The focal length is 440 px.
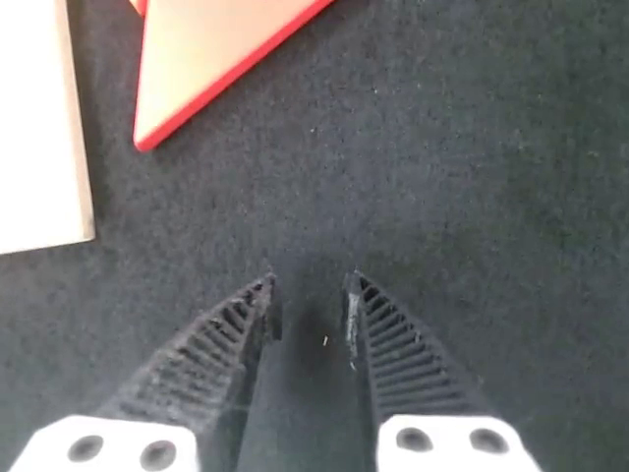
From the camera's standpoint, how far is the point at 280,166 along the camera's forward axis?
0.136m

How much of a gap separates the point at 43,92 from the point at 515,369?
163 millimetres

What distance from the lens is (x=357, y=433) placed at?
0.439ft

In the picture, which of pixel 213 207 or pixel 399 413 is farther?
pixel 213 207

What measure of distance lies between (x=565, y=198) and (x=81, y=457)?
0.142 m

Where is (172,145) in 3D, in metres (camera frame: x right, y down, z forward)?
(-0.046, -0.028, 0.136)

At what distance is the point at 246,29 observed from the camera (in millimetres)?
136

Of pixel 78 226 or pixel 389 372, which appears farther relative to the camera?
pixel 78 226

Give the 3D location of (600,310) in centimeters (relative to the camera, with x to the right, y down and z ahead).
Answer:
(8.6, 2.3, 13.8)

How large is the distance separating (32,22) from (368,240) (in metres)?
0.120

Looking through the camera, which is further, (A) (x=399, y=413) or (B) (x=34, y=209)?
(B) (x=34, y=209)

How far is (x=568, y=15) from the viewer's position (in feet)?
0.465

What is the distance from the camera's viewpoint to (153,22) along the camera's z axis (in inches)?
5.30

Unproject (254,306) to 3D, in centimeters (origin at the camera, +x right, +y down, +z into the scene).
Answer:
(-1.8, 1.8, 11.2)

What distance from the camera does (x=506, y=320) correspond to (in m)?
0.137

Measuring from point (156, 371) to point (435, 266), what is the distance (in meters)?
0.085

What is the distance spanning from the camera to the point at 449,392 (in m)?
0.087

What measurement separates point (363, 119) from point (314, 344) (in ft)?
0.232

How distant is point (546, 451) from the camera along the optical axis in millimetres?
136

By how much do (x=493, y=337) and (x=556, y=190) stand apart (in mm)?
50

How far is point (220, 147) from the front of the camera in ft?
0.445
